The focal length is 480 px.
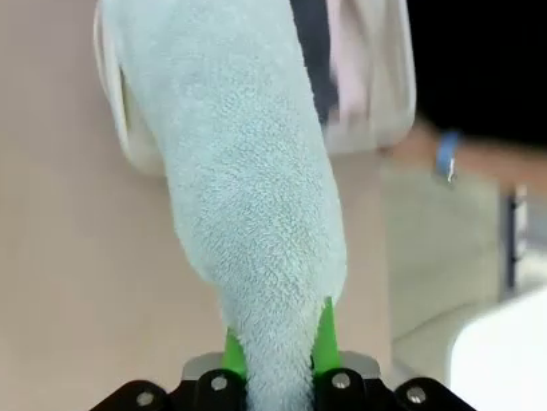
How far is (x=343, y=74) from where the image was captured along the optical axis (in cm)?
54.1

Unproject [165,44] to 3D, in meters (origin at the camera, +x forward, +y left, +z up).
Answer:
(0.163, 0.039, 0.056)

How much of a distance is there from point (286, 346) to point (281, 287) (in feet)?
0.055

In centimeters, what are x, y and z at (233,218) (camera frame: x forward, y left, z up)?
(14.0, 1.2, -0.4)

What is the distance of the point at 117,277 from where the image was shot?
0.533m

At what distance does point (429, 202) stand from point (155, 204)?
4.551ft

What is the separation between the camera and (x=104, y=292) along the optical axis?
53.2 centimetres

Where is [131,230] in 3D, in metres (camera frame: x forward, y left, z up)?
(0.530, 0.159, -0.029)

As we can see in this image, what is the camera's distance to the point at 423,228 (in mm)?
1734

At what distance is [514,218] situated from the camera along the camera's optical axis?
74.04 inches

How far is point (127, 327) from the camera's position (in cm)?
54.7

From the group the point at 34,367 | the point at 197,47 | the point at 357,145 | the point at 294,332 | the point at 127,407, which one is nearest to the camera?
the point at 127,407

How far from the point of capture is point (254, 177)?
14.3 cm

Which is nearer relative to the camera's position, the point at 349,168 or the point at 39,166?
the point at 39,166

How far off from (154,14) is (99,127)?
1.186ft

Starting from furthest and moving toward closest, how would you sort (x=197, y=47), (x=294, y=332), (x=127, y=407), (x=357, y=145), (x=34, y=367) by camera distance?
(x=34, y=367)
(x=357, y=145)
(x=197, y=47)
(x=294, y=332)
(x=127, y=407)

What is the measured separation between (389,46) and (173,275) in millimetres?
351

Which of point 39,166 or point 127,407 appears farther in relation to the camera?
point 39,166

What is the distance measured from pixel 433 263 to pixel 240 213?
1.767 meters

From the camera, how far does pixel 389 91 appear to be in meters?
0.485

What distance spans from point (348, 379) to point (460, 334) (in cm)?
70.5

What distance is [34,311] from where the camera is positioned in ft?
1.668
